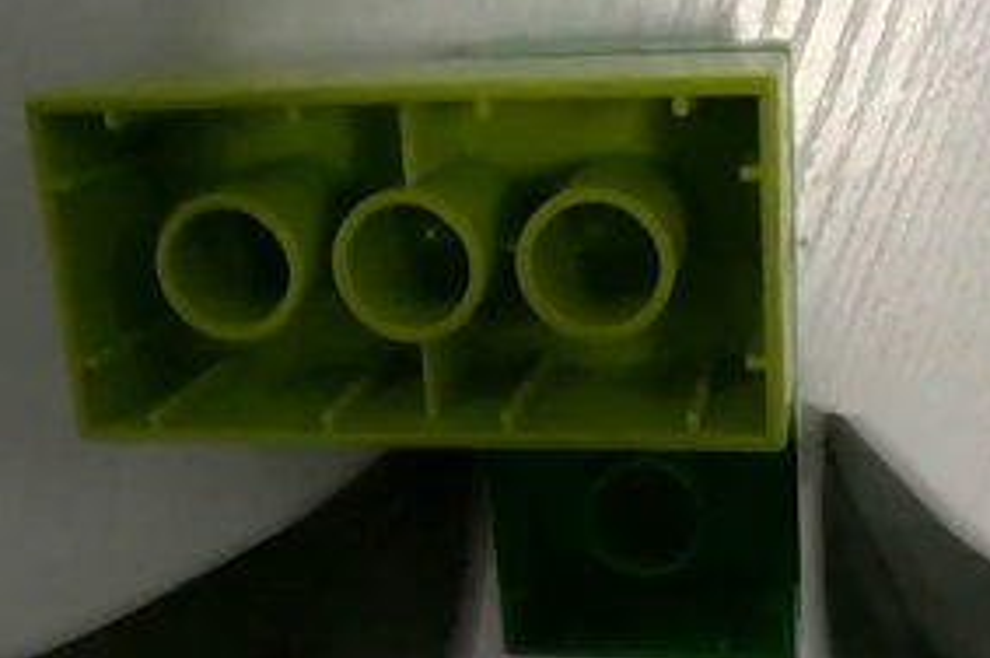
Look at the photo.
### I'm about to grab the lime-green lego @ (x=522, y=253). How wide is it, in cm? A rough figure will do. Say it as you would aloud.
three centimetres

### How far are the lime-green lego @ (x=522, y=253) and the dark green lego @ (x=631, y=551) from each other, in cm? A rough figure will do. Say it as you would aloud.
four centimetres

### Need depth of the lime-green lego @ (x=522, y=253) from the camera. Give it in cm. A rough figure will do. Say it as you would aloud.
twelve centimetres

